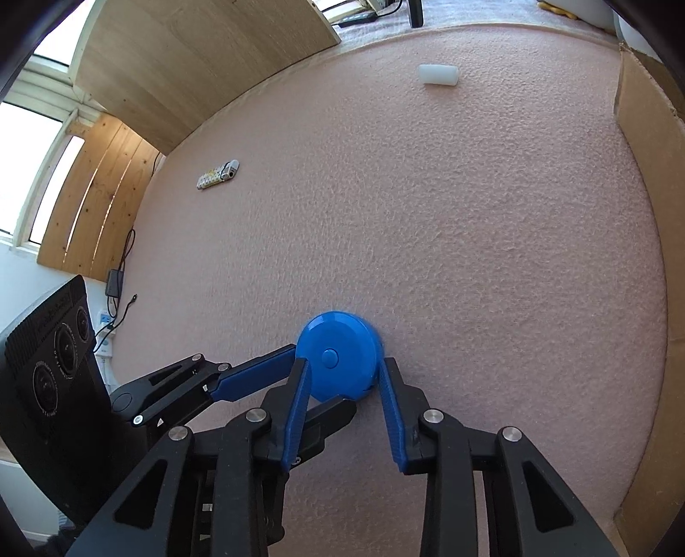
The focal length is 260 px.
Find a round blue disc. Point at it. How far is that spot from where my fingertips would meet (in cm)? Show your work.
Where the fingertips would meet: pixel (346, 369), depth: about 12.9 cm
Round blue disc: pixel (341, 347), depth: about 13.0 cm
Forward = object depth - fingertip depth = 13.0 - 12.9 = 0.1 cm
Right of the fingertips: about -0.2 cm
Down from the fingertips: about -1.2 cm
Total distance = sqrt(forward^2 + right^2 + down^2) = sqrt(0.1^2 + (-0.2)^2 + (-1.2)^2) = 1.2 cm
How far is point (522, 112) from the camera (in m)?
0.109
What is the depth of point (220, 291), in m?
0.220
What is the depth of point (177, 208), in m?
0.339
